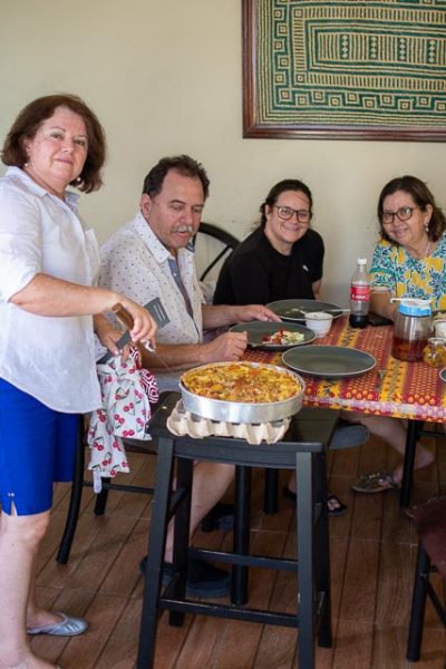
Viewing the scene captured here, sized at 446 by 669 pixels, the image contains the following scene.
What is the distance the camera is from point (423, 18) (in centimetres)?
318

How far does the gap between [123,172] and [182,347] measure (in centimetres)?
163

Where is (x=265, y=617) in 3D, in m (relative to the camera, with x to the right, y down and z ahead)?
(0.10, 0.66, 1.73)

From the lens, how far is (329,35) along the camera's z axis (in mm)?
3221

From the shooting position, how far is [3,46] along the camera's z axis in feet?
11.5

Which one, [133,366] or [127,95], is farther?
[127,95]

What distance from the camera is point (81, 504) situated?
2.71 meters

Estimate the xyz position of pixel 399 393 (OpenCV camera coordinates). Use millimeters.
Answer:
(434, 144, 1814)

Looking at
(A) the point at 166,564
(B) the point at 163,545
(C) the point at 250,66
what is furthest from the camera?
(C) the point at 250,66

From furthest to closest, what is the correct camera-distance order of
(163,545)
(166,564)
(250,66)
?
(250,66)
(166,564)
(163,545)

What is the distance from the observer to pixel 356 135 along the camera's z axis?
333 cm

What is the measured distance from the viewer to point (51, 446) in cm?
178

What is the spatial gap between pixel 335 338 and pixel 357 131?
1376 millimetres

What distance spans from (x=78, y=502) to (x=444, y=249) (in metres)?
1.63

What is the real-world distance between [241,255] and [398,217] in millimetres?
605

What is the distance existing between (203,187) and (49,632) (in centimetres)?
140

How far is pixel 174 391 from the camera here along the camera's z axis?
2.09 m

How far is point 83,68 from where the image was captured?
3.46 m

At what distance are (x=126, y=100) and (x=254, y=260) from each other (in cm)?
124

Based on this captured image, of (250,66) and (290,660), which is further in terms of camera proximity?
(250,66)

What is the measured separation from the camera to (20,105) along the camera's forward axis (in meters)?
3.57

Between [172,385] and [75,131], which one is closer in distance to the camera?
[75,131]

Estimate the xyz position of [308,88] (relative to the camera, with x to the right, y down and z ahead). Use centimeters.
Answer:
(38, -109, 329)
